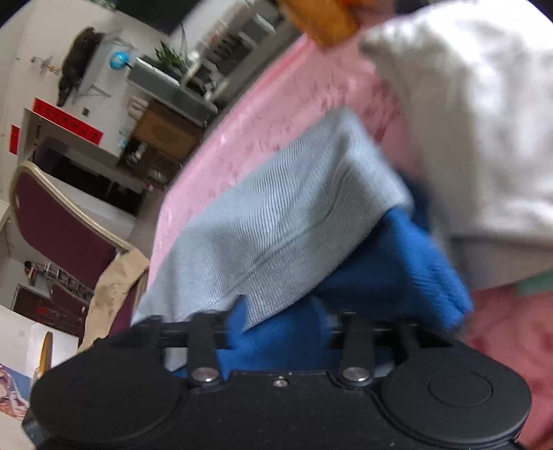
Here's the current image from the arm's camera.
Input: Is pixel (211, 238) in excess of 50 cm from the lens?
A) No
B) Yes
Output: A
Input: Which one is more distant from the lens: pixel (129, 113) or pixel (391, 82)?
A) pixel (391, 82)
B) pixel (129, 113)
Output: B
Input: depth from camera for pixel (428, 338)
A) 5 cm
B) 7 cm
Output: B
Input: What's the depth to pixel (187, 118)?
A) 66 cm
B) 212 cm
C) 378 cm
D) 118 cm
Output: B
Input: Give me the depth of pixel (275, 243).
A) 37 cm
B) 18 cm
C) 4 cm
D) 9 cm
Output: B
